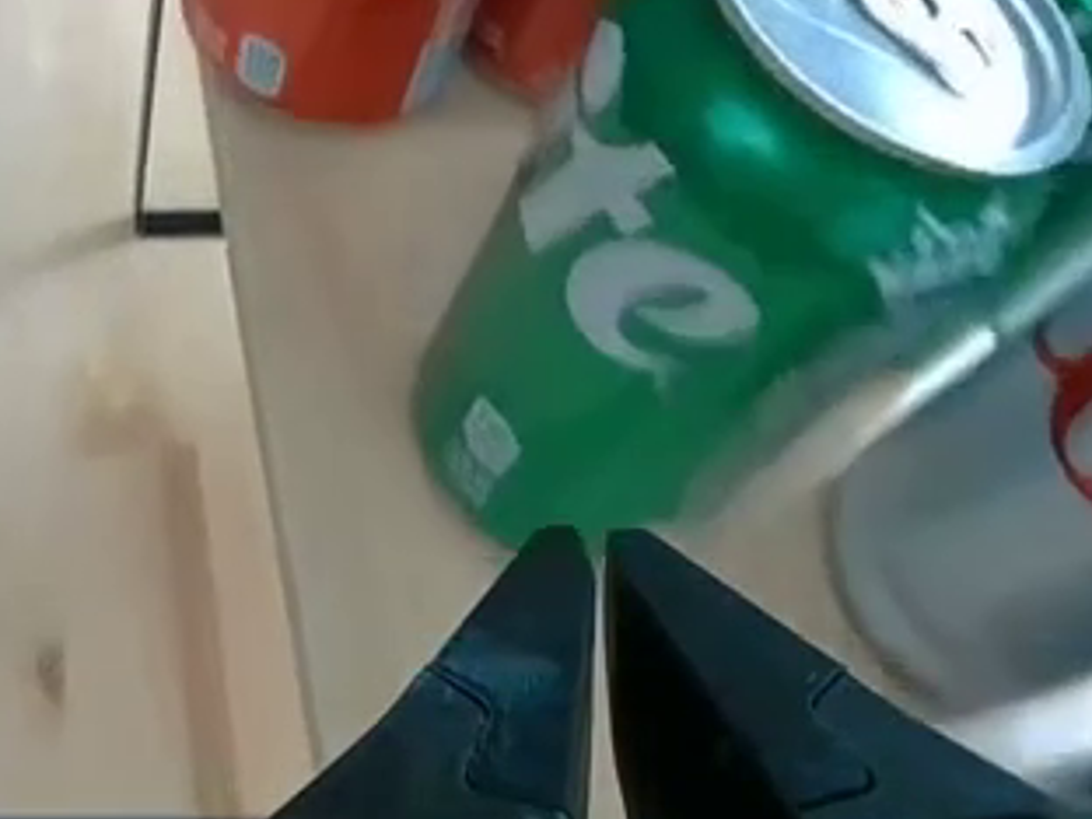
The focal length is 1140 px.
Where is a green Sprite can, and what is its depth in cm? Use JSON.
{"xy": [834, 92], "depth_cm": 12.9}
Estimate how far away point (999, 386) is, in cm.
20.1
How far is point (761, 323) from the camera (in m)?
0.15
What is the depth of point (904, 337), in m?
0.15
